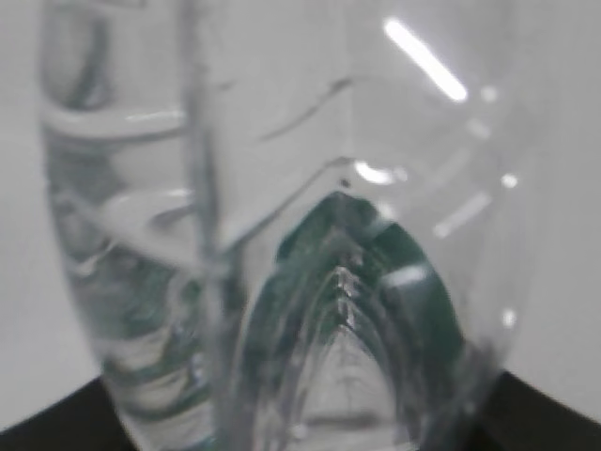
Would you say the point at [7, 81] or the point at [55, 334] is farther from the camera?
A. the point at [55, 334]
B. the point at [7, 81]
A. the point at [55, 334]
Would you say the point at [28, 86] or the point at [494, 414] is farther from the camera?
A. the point at [494, 414]
B. the point at [28, 86]
B. the point at [28, 86]
Would you say the point at [9, 83] or the point at [59, 332] is farther from the camera?
A. the point at [59, 332]
B. the point at [9, 83]
A. the point at [59, 332]
How far into the scene is the point at [12, 369], counting from the camera?
A. 10.4 inches
B. 37.5 inches
C. 19.7 inches
D. 5.5 inches
A. 10.4 inches
How far apart are the point at [28, 86] and the point at [59, 332] in real space, point to point?
A. 6.0 inches
B. 11.2 inches
A. 6.0 inches
